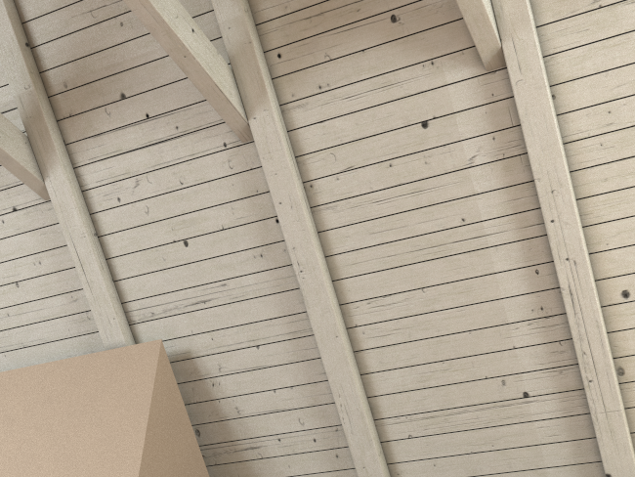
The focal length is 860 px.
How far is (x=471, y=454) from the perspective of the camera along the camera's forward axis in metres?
2.05

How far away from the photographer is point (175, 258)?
2212mm

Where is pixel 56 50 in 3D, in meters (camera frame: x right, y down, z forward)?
(-0.64, -0.46, 2.19)

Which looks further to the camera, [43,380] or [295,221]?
[43,380]

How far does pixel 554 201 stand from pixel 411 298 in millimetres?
411

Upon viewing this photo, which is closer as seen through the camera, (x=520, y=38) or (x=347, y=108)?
(x=520, y=38)

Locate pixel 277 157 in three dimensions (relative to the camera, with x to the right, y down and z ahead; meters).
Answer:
(-0.09, -0.18, 2.01)

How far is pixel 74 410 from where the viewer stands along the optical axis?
7.26 feet

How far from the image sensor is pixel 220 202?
2131 millimetres

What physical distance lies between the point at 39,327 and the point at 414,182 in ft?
3.81

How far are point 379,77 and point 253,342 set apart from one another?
0.74 m

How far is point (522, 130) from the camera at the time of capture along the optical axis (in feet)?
6.01

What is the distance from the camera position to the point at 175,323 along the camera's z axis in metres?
2.26

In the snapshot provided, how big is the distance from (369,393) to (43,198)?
3.26 ft

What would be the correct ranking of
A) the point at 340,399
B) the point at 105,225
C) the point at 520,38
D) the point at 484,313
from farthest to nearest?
the point at 105,225 > the point at 340,399 > the point at 484,313 > the point at 520,38

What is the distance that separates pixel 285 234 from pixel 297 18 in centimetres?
49

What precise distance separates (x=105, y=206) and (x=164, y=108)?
0.31 meters

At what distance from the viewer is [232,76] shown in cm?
199

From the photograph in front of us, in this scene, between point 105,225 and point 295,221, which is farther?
point 105,225

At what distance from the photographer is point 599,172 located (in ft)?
5.89

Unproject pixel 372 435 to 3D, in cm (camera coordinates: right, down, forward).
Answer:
(14, 49, 209)

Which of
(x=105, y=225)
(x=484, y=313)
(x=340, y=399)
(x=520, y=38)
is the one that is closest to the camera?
(x=520, y=38)

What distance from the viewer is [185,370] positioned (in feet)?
7.49
